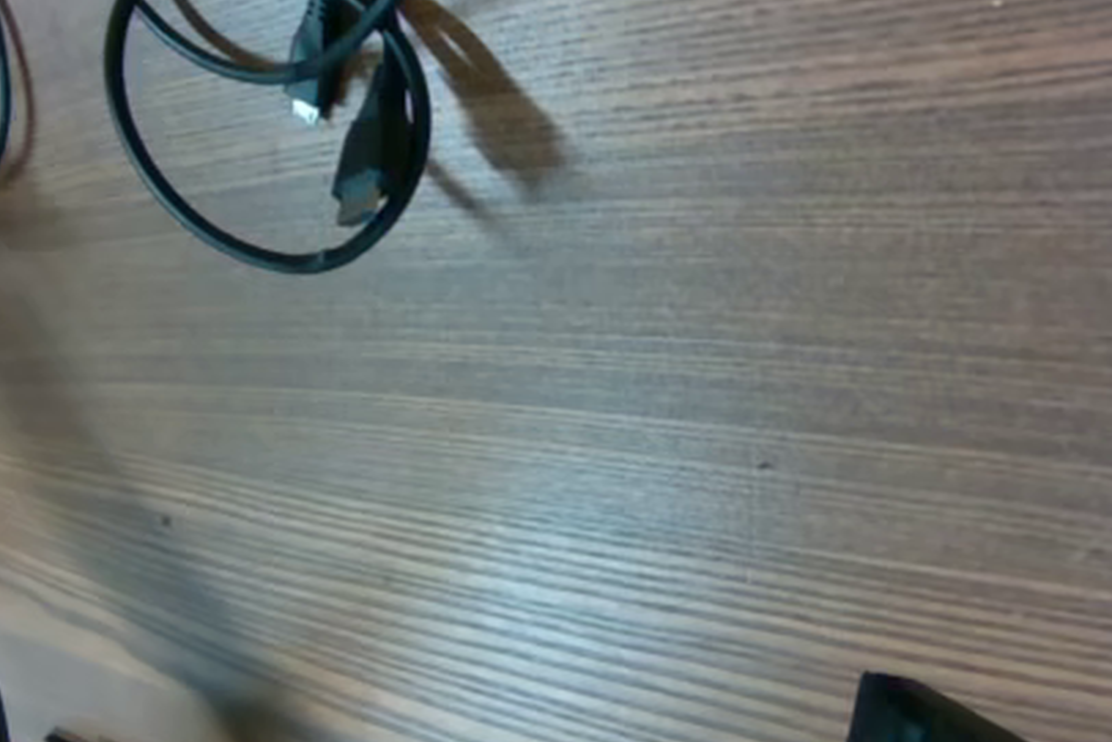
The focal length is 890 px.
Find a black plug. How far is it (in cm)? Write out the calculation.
Location: (379, 138)
Edge pixels: (348, 131), (410, 159)
Span in pixels = √((410 − 348)² + (159 − 131)²) = 68 px
Physical span ≈ 1.9 cm
Depth = focal length × physical span / span in pixels = 890 × 1.9 / 68 = 24.9 cm
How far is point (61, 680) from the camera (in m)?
0.566
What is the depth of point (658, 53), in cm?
22.5
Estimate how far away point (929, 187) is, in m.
0.203
